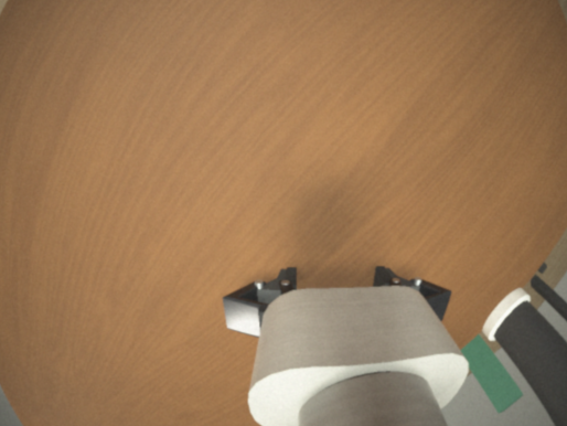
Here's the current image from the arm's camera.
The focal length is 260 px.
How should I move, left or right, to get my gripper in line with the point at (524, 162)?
Right
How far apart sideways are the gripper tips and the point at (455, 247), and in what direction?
109 mm to the right
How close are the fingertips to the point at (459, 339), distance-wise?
Approximately 259 mm
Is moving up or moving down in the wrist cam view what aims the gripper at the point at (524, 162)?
Up
